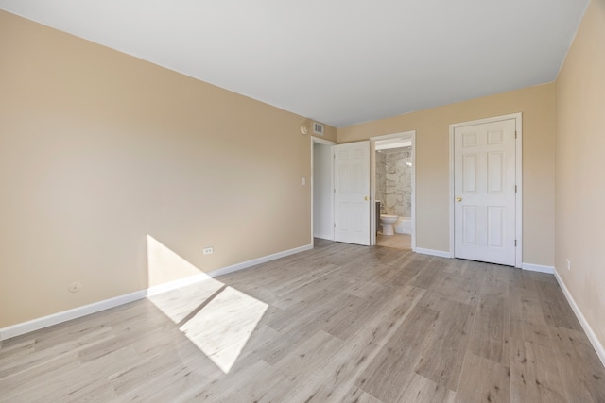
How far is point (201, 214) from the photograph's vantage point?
299cm

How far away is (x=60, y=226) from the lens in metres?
2.05

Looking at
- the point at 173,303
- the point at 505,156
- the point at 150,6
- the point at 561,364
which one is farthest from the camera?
the point at 505,156

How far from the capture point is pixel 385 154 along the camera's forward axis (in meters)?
7.27

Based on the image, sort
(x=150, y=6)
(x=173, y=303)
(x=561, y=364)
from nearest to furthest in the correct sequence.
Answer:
(x=561, y=364)
(x=150, y=6)
(x=173, y=303)

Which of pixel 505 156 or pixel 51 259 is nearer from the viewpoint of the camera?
pixel 51 259

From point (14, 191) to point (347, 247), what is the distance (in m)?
4.29

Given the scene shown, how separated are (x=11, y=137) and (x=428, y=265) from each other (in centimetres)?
466

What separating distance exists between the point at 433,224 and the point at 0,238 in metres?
5.02

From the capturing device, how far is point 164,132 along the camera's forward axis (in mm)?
2639

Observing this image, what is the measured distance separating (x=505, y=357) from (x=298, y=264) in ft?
8.06

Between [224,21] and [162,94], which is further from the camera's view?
[162,94]

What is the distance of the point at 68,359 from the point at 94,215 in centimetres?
117

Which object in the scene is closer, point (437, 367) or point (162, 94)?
point (437, 367)

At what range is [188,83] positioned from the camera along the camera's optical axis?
284cm

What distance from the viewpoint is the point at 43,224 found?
77.8 inches

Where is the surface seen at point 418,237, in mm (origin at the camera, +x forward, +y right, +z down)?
(4172, 2033, 631)

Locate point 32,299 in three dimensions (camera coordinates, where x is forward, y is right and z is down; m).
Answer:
(1.94, -2.20, 0.80)

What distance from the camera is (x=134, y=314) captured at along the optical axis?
2.17 meters

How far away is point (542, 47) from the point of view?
2314 millimetres

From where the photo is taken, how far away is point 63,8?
1808mm

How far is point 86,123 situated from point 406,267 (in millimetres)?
4035

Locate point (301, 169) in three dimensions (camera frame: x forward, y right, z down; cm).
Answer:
(435, -3, -59)
